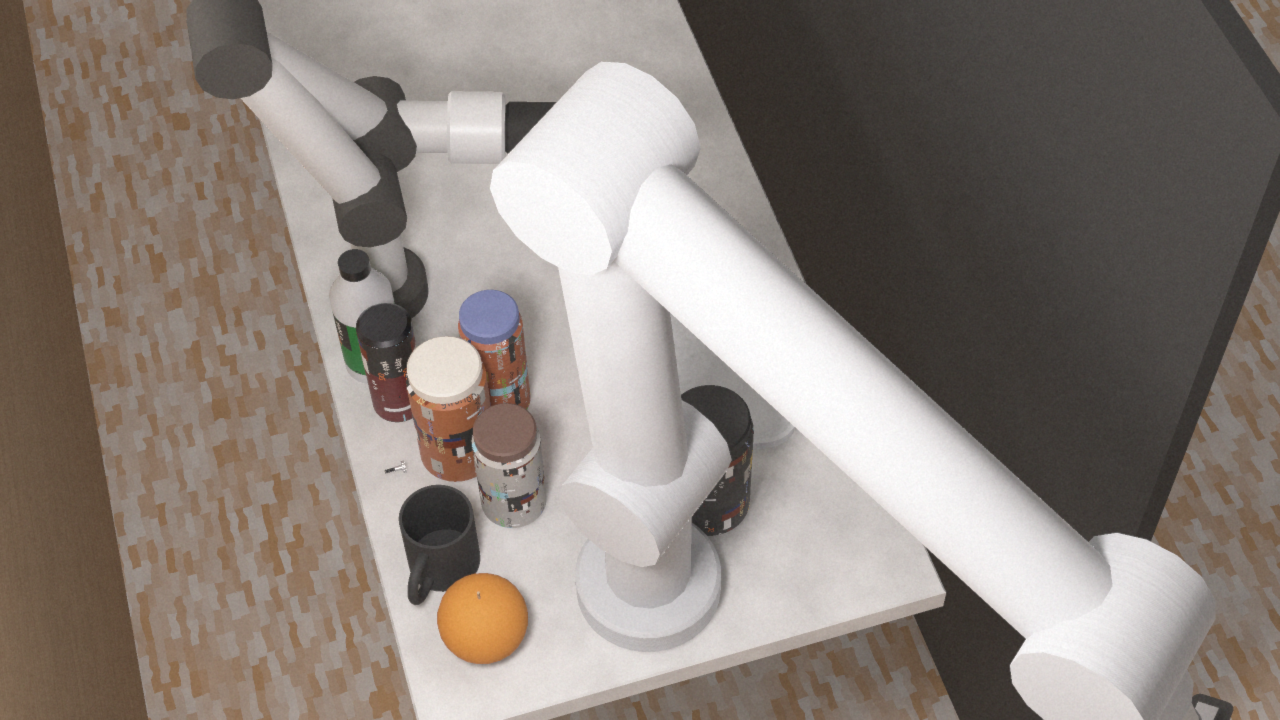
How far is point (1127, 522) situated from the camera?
1.837 meters

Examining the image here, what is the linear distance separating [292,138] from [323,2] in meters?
0.551

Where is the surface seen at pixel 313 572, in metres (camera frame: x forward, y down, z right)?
(2.714, 0.295, -0.453)

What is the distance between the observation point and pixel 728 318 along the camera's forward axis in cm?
133.6

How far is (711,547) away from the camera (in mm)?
1814

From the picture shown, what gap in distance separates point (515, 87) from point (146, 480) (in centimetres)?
95.7

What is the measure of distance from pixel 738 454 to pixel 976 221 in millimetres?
439

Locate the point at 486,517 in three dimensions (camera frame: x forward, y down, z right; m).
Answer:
(1.876, 0.151, -0.147)

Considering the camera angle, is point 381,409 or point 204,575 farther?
point 204,575

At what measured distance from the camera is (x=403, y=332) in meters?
1.840

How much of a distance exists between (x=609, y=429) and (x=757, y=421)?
0.400 meters

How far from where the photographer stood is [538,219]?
135.7cm

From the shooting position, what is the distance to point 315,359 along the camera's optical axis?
9.596 ft

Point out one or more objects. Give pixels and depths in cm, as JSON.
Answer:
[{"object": "jar", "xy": [509, 465], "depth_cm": 177.7}, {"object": "can", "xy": [387, 358], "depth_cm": 184.8}]

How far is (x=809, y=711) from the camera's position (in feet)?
8.467

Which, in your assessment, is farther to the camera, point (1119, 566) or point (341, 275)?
point (341, 275)

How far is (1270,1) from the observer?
3328 millimetres

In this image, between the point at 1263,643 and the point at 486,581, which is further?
the point at 1263,643
